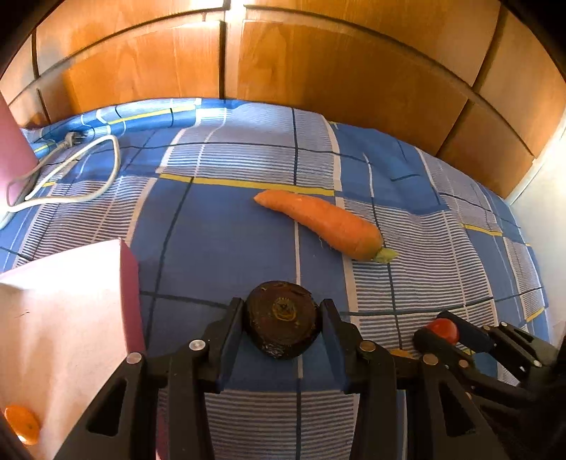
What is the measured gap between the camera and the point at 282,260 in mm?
152

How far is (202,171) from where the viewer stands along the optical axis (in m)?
0.182

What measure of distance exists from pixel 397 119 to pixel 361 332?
0.315 metres

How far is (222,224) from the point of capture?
0.157 meters

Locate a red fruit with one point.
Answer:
(444,327)

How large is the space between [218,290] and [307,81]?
0.902ft

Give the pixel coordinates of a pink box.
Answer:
(71, 318)

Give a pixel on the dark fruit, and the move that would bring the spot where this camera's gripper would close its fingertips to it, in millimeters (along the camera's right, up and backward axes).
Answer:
[282,324], offset (1, -4, 28)

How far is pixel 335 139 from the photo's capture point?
211 mm

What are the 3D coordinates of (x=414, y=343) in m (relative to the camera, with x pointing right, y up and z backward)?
(0.099, -0.072, -0.127)

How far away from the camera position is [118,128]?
0.747ft

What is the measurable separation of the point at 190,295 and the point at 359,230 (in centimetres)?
12.2

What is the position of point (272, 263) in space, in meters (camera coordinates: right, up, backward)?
(-0.006, -0.011, -0.149)

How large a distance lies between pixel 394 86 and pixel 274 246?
290mm

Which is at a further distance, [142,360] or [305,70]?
[305,70]

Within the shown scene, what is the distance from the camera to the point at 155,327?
110 mm

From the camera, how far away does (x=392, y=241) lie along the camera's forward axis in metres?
0.176

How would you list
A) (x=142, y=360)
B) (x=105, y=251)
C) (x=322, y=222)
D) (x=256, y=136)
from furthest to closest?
(x=256, y=136)
(x=322, y=222)
(x=105, y=251)
(x=142, y=360)

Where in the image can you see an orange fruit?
(22,428)

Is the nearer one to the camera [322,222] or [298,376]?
[298,376]

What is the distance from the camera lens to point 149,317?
11.2 cm
